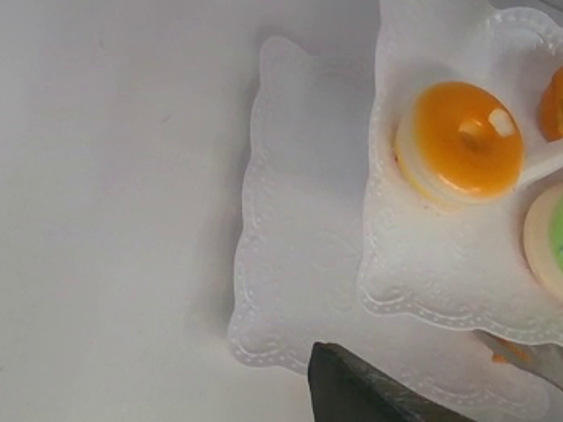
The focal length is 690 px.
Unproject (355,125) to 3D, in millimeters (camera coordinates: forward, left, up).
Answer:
(553, -52, 63)

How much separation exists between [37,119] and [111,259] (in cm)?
10.9

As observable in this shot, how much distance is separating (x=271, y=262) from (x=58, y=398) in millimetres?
173

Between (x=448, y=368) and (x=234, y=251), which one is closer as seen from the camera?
(x=234, y=251)

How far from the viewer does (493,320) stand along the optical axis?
1.271 feet

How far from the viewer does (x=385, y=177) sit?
1.246 ft

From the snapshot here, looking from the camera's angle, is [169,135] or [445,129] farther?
[169,135]

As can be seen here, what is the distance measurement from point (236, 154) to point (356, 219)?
0.331ft

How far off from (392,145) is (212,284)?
15.9 cm

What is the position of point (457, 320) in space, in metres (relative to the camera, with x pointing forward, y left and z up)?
(0.378, -0.089, -0.058)

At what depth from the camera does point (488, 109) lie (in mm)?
393

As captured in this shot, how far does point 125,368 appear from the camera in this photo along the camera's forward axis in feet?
1.41

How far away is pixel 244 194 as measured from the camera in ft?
1.62

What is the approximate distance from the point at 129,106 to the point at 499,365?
33.3cm

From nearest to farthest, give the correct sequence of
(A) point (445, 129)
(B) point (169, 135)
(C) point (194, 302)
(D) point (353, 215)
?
(A) point (445, 129)
(C) point (194, 302)
(B) point (169, 135)
(D) point (353, 215)

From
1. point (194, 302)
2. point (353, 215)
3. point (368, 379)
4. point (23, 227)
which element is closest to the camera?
point (368, 379)

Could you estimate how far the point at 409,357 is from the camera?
1.678ft

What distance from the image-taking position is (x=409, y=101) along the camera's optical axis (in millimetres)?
396

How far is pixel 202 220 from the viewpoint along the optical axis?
48.4 centimetres

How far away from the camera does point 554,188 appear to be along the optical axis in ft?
1.35

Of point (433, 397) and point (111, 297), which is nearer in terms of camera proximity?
point (111, 297)

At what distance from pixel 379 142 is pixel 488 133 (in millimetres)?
55

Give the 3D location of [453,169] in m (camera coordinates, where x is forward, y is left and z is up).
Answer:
(0.374, -0.083, 0.020)
